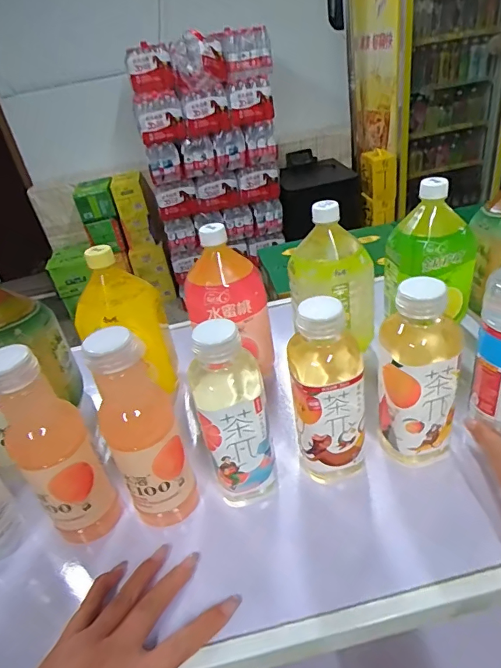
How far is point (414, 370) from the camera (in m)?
0.380
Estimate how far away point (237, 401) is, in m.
0.381
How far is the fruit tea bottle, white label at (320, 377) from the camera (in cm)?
41.2
